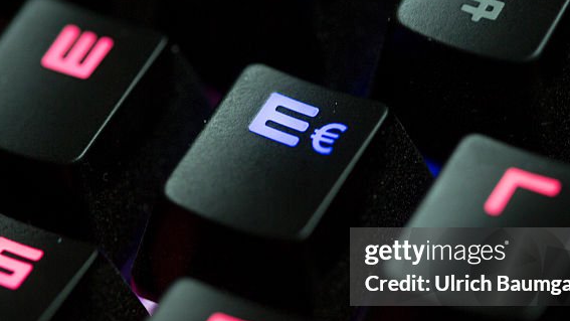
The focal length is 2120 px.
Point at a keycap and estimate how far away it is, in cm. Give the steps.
Position in the image: (279, 193)
Edge pixels: (133, 278), (398, 125)
Apparent size = √((398 − 133)² + (278 − 125)²) = 306 px
True size ≈ 2.1 cm
Distance from the camera = focal length × true size / apparent size = 2120 × 2.1 / 306 = 14.5 cm
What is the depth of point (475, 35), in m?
0.147
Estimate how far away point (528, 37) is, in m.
0.145
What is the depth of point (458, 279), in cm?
13.8
